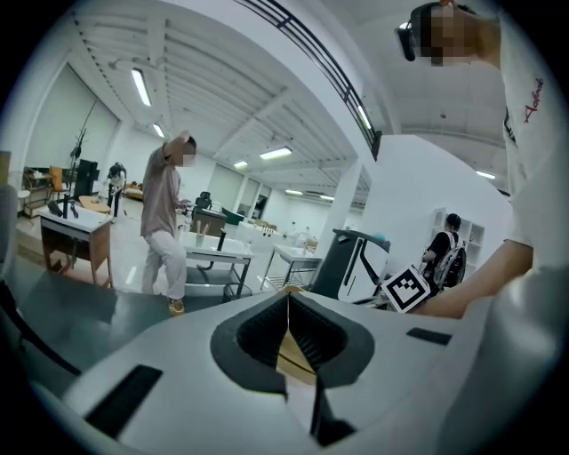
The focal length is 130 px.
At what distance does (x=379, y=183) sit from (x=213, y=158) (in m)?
5.46

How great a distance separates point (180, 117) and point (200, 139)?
1478 mm

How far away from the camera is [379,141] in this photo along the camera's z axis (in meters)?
2.65

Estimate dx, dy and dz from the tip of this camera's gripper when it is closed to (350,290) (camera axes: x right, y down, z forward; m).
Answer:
(0.713, 0.681, 1.217)

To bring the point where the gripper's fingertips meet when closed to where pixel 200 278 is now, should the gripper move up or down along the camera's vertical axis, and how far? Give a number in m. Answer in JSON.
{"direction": "down", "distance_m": 0.470}

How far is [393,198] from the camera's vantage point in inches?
88.71

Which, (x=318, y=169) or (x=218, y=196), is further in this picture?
(x=218, y=196)

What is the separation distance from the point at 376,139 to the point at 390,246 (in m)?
2.68

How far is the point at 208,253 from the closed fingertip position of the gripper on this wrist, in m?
1.15

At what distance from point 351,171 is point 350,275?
1732 millimetres

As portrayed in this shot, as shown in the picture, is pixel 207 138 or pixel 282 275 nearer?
pixel 282 275

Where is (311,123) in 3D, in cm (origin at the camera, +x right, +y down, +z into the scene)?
(43.9, -172.1, 196.9)

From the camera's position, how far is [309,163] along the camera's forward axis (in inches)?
137.25

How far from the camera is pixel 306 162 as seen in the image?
358.8 centimetres

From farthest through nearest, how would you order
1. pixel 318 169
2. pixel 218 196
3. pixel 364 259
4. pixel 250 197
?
pixel 250 197 → pixel 218 196 → pixel 318 169 → pixel 364 259

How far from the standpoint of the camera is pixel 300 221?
19.248 feet

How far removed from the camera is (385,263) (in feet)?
4.27

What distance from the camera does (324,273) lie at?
158.1 centimetres

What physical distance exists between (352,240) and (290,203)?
4.78 meters

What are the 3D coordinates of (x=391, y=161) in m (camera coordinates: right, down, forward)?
(2.338, -1.399, 2.366)

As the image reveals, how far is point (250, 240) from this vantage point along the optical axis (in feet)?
4.28

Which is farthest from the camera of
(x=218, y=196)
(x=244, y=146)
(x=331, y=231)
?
(x=218, y=196)

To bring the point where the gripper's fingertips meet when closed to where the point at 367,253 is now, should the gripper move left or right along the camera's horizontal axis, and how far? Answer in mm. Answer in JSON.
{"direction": "right", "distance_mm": 884}

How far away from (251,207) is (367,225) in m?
4.51

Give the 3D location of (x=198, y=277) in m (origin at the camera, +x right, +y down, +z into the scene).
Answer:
(-0.844, 0.518, 1.121)

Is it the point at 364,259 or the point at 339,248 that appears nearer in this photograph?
the point at 364,259

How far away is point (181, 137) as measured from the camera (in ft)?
2.37
